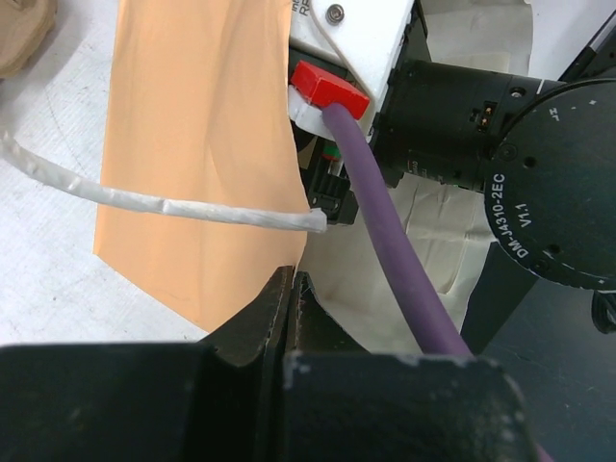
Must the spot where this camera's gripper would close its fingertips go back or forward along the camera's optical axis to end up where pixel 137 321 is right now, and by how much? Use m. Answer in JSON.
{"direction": "forward", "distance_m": 0.241}

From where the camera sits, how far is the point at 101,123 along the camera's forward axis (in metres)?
0.37

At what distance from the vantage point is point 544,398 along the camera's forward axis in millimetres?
471

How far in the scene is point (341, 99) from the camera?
122mm

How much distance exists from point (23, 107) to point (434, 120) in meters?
0.39

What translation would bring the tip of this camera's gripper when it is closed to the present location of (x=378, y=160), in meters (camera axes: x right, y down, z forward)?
(0.043, -0.056, 0.049)

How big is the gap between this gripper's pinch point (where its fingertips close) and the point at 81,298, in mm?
325

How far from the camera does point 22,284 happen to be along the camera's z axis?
1.219 ft

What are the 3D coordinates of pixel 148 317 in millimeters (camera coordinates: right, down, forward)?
(-164, 85, 392)

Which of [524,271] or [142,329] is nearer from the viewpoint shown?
[142,329]

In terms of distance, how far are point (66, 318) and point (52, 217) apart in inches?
4.05

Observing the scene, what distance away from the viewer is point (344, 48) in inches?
4.80

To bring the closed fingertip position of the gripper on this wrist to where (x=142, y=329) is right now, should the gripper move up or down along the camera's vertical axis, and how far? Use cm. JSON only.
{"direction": "down", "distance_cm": 8.1}

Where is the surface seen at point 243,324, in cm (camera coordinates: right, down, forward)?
(-1.5, 2.1, 9.0)

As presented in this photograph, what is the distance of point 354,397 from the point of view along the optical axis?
0.101 ft

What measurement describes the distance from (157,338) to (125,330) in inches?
1.29

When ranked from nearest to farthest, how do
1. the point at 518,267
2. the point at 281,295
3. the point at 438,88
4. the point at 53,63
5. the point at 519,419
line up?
the point at 519,419 < the point at 281,295 < the point at 438,88 < the point at 53,63 < the point at 518,267

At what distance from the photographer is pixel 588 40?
1.433 ft

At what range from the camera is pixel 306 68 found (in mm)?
120

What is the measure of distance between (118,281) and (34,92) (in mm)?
198

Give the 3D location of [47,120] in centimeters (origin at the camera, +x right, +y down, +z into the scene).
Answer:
(-25.0, -11.1, 36.2)

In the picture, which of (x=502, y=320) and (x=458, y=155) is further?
(x=502, y=320)

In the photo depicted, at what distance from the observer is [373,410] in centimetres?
3.0

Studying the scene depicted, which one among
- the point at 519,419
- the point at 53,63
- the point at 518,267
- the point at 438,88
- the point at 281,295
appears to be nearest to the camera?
the point at 519,419

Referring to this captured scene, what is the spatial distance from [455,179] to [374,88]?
0.07 metres

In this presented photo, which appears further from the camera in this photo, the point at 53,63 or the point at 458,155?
the point at 53,63

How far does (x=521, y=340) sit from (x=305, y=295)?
1.480 ft
